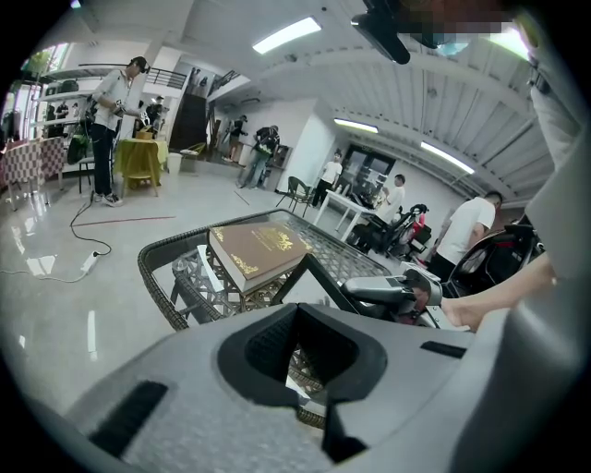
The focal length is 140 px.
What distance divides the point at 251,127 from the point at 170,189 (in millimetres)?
3994

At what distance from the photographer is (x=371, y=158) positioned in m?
4.092

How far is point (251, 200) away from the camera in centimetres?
256.9

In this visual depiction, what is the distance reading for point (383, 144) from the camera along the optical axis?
3.444 m

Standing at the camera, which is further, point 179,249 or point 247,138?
point 247,138

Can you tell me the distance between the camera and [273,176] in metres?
3.555

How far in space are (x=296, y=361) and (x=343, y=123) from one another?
416.8cm

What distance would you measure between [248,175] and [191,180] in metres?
1.256

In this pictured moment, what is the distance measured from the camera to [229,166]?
10.866 ft

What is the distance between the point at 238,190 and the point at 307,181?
2.323 meters

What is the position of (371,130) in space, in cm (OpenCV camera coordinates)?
(177.4, -238.3, 252.4)

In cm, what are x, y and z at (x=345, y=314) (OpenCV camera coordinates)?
(3.4, 5.4, 8.2)

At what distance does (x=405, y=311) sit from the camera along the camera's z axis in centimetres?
14.6

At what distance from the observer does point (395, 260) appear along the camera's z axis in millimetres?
3007

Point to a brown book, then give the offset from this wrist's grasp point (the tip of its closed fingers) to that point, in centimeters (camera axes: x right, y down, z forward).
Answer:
(255, 248), offset (-8.7, -2.3, 16.0)

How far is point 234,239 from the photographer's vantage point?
0.266m

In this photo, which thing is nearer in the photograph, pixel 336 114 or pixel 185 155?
pixel 185 155

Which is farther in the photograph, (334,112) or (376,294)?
(334,112)
